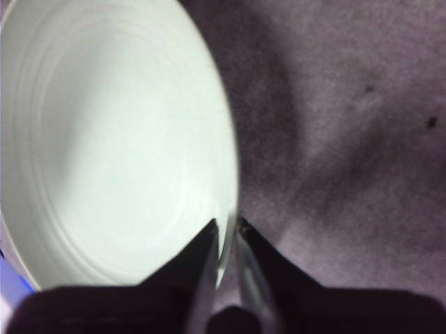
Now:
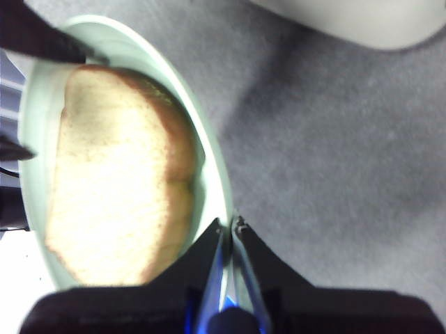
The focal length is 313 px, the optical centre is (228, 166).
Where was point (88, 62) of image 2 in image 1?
out of view
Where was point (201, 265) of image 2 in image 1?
on the gripper
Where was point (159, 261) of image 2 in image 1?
out of view
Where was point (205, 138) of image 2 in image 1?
moved
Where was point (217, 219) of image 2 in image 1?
on the gripper
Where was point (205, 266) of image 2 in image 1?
on the gripper
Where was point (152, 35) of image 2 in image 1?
out of view
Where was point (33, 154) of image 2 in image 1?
out of view
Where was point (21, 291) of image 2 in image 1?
out of view
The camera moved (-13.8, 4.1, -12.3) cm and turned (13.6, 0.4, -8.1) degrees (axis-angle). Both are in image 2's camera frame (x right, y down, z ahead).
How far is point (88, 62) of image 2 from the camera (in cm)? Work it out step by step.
Same point in image 1: out of view, so can't triangulate
Depth by eye ≈ 17.8 cm
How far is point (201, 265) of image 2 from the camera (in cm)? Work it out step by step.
Same point in image 1: it moves with the camera, so can't triangulate
Depth by eye ≈ 9.0 cm
